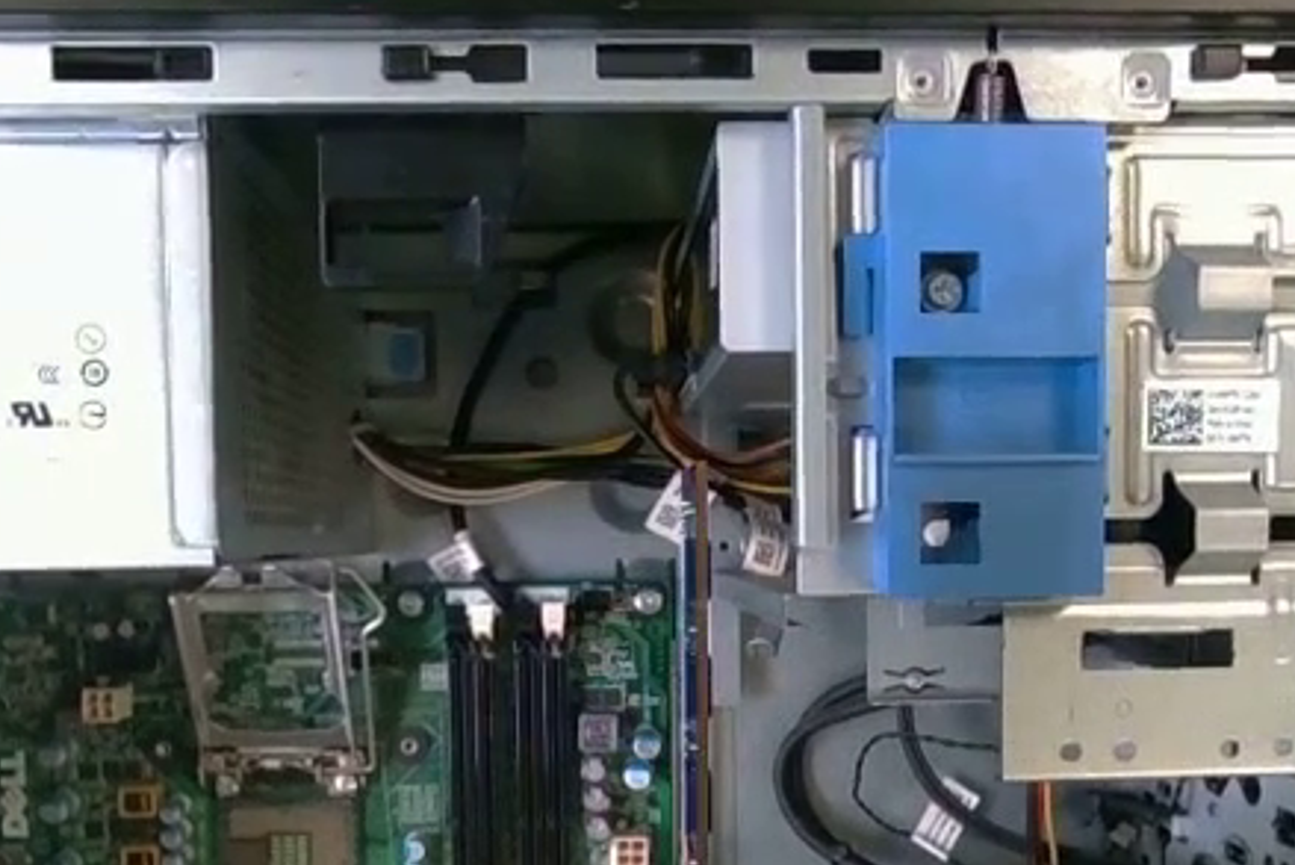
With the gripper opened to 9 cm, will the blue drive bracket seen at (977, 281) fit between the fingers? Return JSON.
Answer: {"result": true}
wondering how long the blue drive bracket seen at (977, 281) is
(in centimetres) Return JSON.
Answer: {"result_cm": 8}
